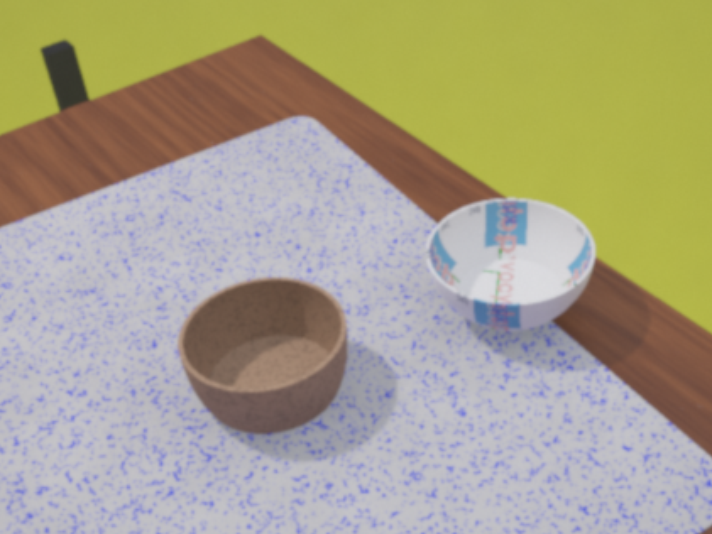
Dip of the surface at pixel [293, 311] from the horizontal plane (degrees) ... 80
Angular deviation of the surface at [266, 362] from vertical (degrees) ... 90
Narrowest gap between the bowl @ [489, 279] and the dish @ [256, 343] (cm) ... 6.0
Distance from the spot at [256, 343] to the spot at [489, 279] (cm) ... 15.6
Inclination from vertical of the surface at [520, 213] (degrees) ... 12
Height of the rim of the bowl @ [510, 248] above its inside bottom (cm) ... 3.7
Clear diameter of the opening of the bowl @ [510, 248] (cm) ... 10.2
